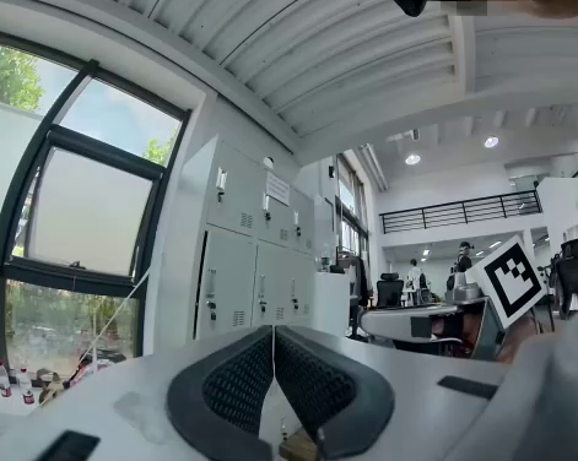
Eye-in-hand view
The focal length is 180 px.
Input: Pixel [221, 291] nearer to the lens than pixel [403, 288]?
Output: Yes.
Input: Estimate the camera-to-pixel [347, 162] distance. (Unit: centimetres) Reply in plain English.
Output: From the viewpoint of this photo, pixel [347, 162] is 567 centimetres away.
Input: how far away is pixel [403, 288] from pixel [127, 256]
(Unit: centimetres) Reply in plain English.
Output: Straight-line distance, pixel [127, 256] to pixel [403, 288]: 403 centimetres.
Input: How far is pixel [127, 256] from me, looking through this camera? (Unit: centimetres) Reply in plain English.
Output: Pixel [127, 256] lies at roughly 95 centimetres from the camera.
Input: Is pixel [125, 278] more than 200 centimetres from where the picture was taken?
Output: No.
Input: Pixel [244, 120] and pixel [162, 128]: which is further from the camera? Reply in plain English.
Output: Depth comparison of pixel [244, 120] and pixel [162, 128]: the farther is pixel [244, 120].
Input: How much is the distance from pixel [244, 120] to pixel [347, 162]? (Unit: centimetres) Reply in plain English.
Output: Pixel [244, 120] and pixel [347, 162] sit about 478 centimetres from each other.
